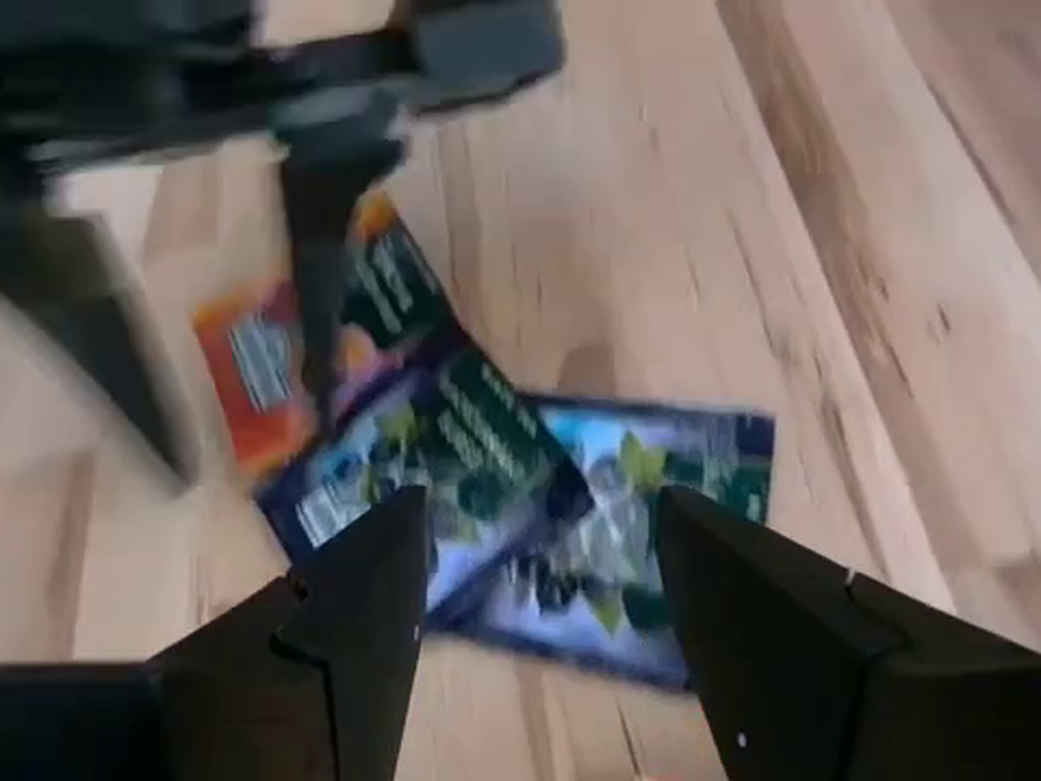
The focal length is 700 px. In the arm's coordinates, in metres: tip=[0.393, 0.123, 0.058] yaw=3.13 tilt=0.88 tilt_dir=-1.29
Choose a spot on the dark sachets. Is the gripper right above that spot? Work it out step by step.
Dark sachets: pixel (530, 489)
Where the gripper would land: (618, 584)
Error right in the picture ≈ -0.018 m
Error up in the picture ≈ 0.023 m
Picture right, in the arm's axes = (cos(yaw), sin(yaw)) = (cos(3.13), sin(3.13)) = (-1.000, 0.012)
Picture up, in the arm's axes = (-sin(yaw), cos(yaw)) = (-0.012, -1.000)
Move = error right × picture right + error up × picture up = -0.018 × (-1.000, 0.012) + 0.023 × (-0.012, -1.000) = (0.018, -0.023) m
New position = tip + move = (0.393, 0.123) + (0.018, -0.023) = (0.411, 0.100) m
Length of the move = √(0.018² + (-0.023)²) = 0.029 m
Lined up (within 0.02 m)? 0.029 ≥ 0.02, so no
